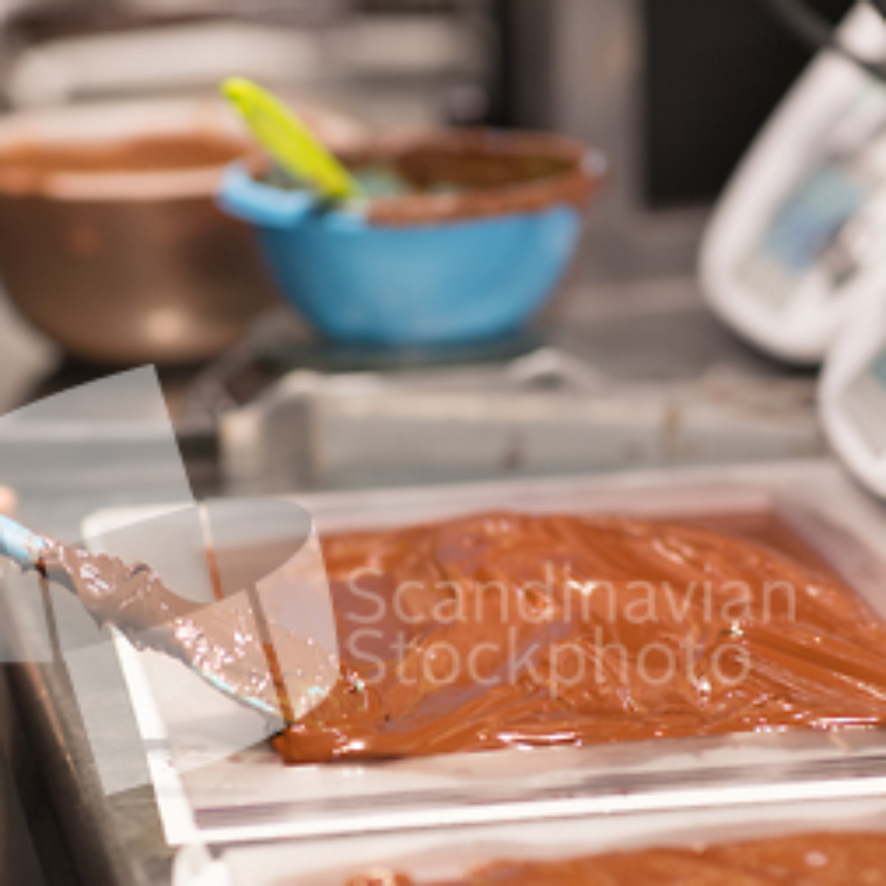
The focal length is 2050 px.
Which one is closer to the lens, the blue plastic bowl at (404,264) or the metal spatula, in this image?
metal spatula
